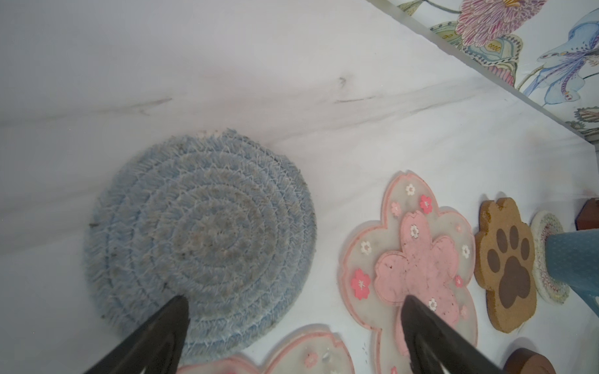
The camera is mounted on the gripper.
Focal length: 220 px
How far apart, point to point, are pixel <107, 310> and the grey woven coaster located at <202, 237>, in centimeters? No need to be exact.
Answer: 4
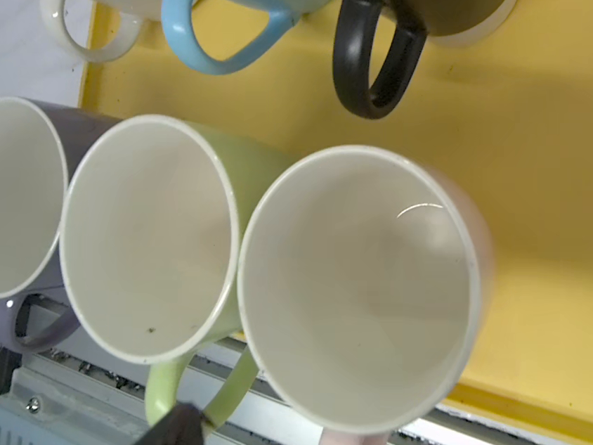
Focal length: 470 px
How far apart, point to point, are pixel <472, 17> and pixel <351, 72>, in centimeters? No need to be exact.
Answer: 6
